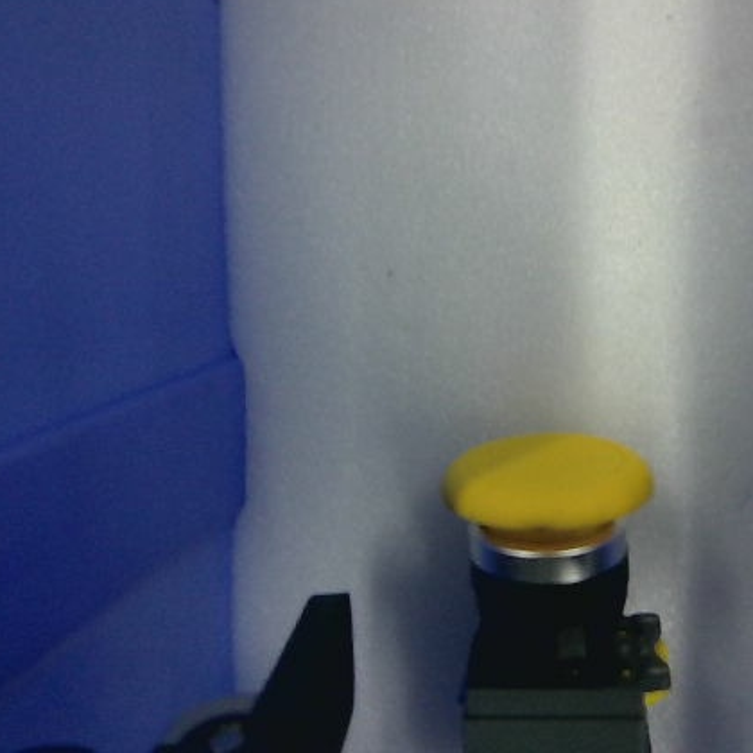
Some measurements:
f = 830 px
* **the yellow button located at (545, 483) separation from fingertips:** 1.2 in
